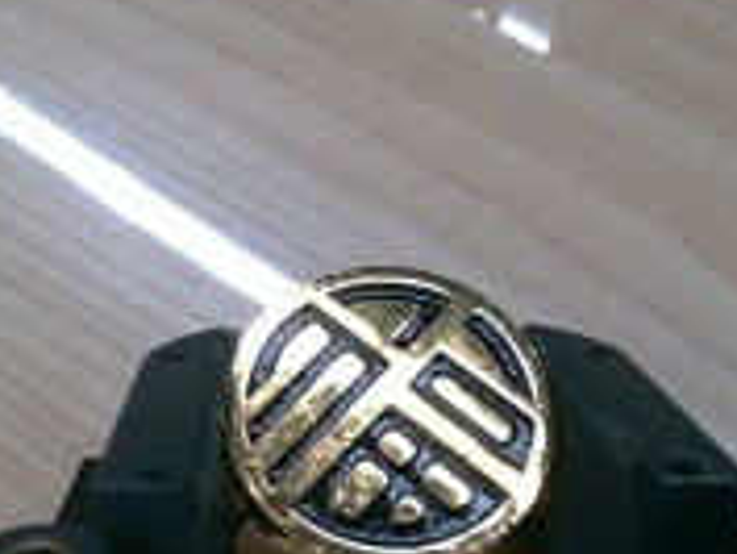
In the depth comparison of the spot at pixel 339,485 and the spot at pixel 443,110, the closer one is the spot at pixel 339,485.
The photo places the spot at pixel 14,281 at a depth of 128 millimetres.
Going straight from the spot at pixel 56,193 to the spot at pixel 14,281 covers 16 millimetres.
The spot at pixel 56,193 has a depth from the camera of 136 millimetres.
